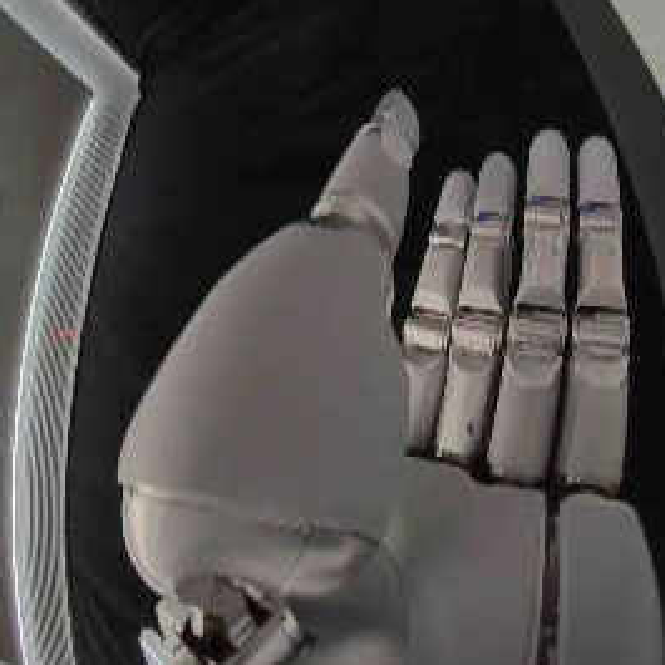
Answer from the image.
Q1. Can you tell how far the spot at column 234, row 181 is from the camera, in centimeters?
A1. 98.0 cm, roughly.

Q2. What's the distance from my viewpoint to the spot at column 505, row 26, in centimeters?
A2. About 61.8 cm.

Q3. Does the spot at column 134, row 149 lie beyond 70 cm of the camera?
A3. yes

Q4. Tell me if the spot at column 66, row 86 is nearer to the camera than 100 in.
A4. yes

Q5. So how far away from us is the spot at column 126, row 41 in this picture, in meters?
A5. The depth is 1.335 m.

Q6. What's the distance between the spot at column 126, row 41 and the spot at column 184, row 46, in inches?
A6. Around 14.3 in, point to point.

